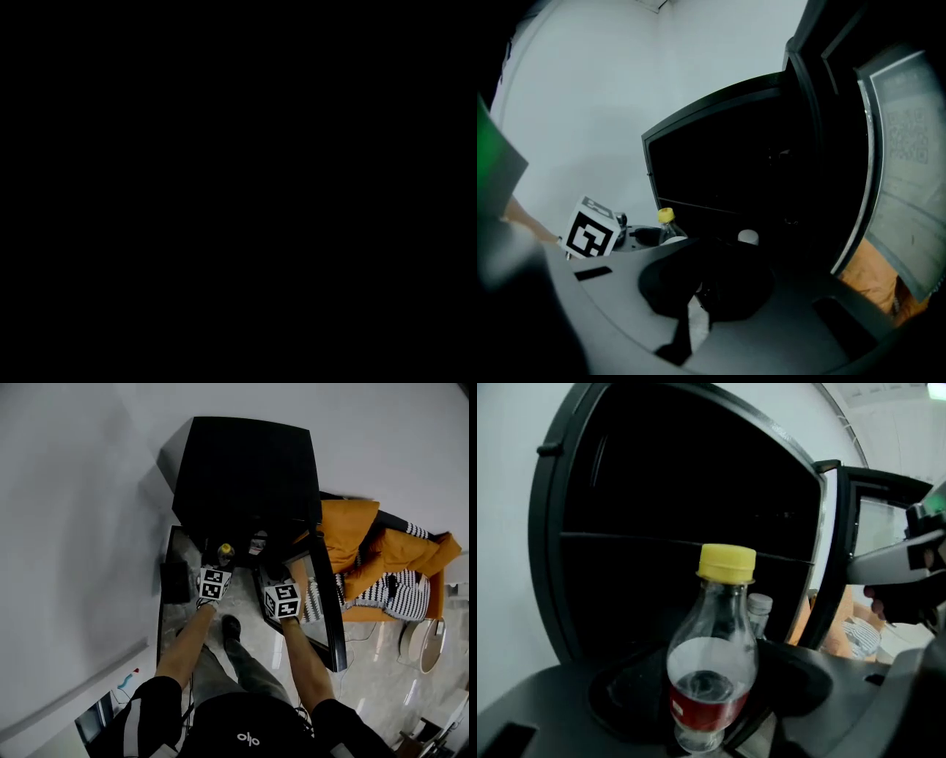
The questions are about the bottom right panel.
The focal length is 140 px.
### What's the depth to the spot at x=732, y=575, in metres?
0.063 m

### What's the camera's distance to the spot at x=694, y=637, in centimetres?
6.6 cm

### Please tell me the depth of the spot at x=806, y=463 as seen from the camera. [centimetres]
15.7 cm

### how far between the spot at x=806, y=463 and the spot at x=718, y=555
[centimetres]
23.5 cm

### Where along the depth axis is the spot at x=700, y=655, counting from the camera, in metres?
0.061 m

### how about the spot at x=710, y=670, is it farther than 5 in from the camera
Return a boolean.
false

